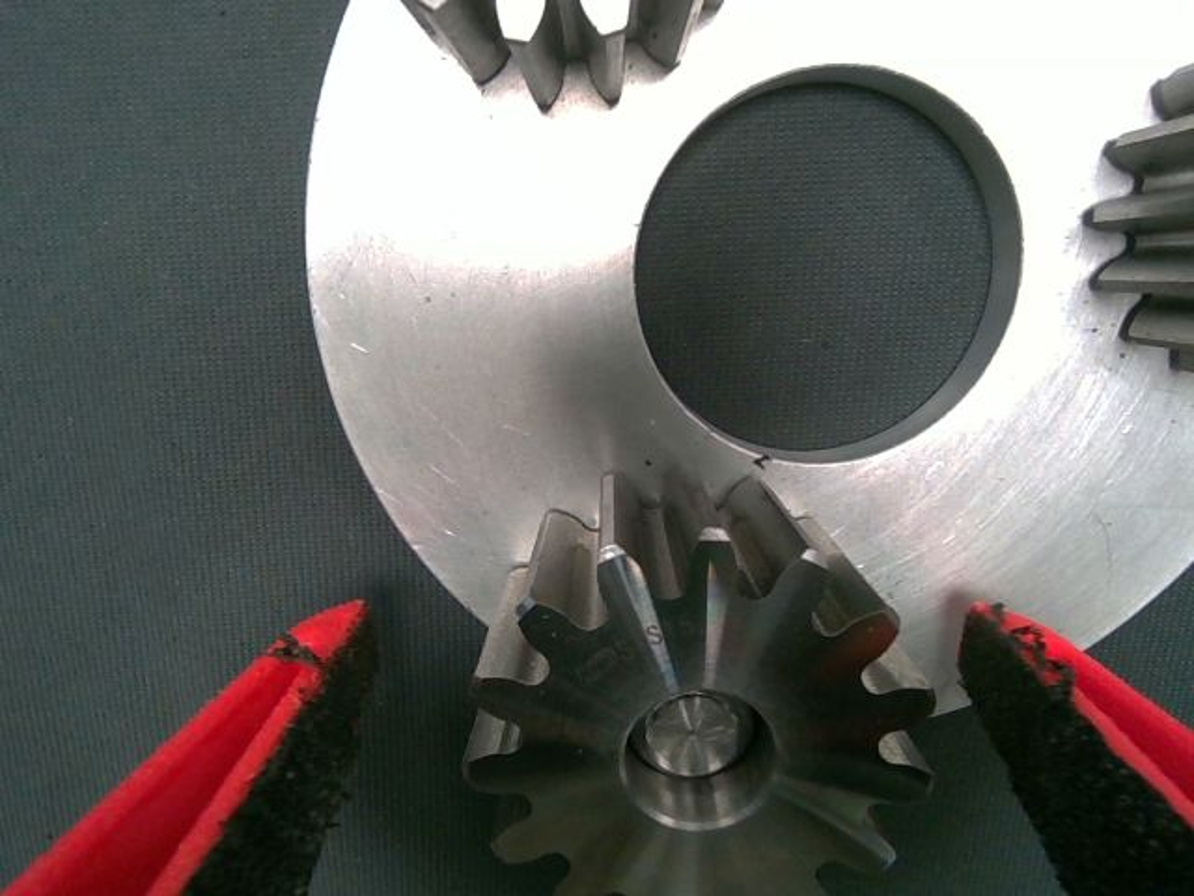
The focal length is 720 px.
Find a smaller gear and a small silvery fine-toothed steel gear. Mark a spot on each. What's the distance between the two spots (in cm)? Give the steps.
Smaller gear: pixel (541, 32), depth: about 7.6 cm
Small silvery fine-toothed steel gear: pixel (698, 695), depth: about 8.1 cm
Difference across the image: about 7.4 cm
Depth difference = 8.1 - 7.6 = 0.5 cm
Distance = sqrt(difference across the image^2 + depth difference^2) = sqrt(7.4^2 + 0.5^2) = 7.4 cm
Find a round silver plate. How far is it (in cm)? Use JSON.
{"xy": [474, 219], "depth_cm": 9.3}
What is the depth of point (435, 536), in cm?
10.4
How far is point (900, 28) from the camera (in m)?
0.089
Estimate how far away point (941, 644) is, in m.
0.108
